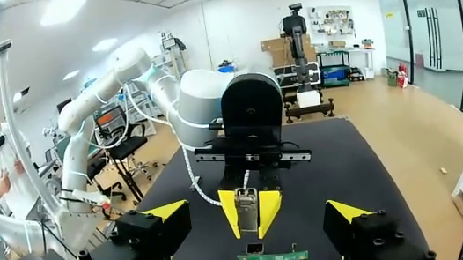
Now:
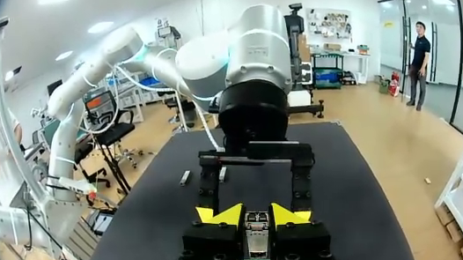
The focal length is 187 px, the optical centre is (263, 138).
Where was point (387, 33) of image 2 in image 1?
[389, 25]
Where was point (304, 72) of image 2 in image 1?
[311, 72]
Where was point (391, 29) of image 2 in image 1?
[392, 20]
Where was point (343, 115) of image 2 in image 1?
[353, 111]
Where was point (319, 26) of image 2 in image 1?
[322, 24]
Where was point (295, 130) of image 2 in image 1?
[302, 128]
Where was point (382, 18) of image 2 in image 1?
[383, 10]
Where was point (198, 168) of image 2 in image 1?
[207, 173]
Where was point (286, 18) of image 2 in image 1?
[287, 19]
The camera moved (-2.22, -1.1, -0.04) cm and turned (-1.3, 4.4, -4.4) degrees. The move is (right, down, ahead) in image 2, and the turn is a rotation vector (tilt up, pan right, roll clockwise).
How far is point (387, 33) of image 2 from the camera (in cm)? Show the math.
Same point in image 1: (389, 25)
Lens distortion: too large to triangulate
Depth by eye ≈ 305.9 cm
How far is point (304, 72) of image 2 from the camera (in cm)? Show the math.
Same point in image 1: (311, 72)
Lens distortion: small
Without the rotation = (311, 72) rotated by (1.3, -4.4, 4.4) degrees = (301, 72)
Parallax in x = 301 − 304 = -3 px, too small to triangulate
Depth by eye ≈ 294.0 cm
